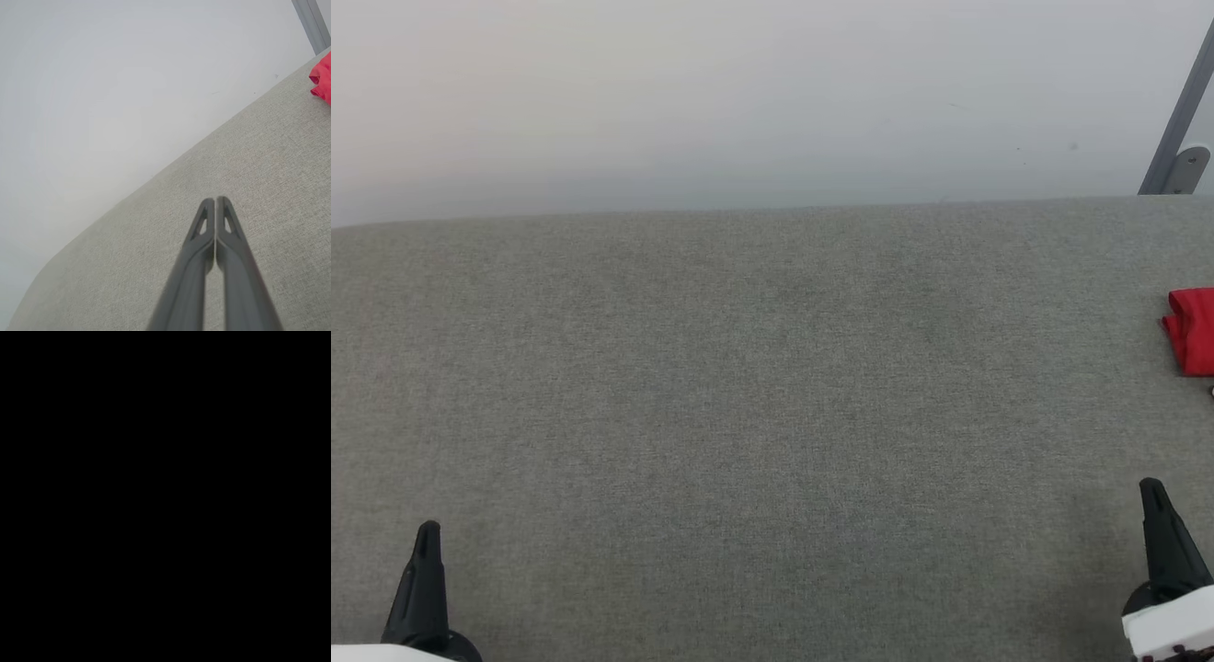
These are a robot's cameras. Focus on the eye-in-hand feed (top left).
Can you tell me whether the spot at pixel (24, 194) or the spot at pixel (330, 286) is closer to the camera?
spot at pixel (330, 286)

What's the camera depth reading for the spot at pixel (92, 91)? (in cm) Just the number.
61.2

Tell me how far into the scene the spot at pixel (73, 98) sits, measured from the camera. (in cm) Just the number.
62.4

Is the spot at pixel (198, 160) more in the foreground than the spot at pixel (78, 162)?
Yes.

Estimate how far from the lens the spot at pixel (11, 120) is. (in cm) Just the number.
65.6

